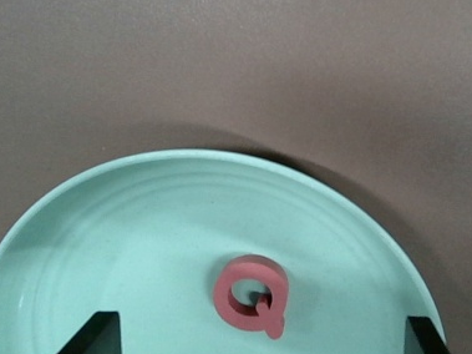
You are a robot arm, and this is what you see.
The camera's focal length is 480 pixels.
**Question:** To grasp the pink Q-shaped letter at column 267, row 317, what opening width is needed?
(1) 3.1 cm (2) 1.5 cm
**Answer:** (1) 3.1 cm

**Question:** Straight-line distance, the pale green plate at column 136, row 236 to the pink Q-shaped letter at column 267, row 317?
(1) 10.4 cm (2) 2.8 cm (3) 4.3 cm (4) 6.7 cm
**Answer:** (4) 6.7 cm

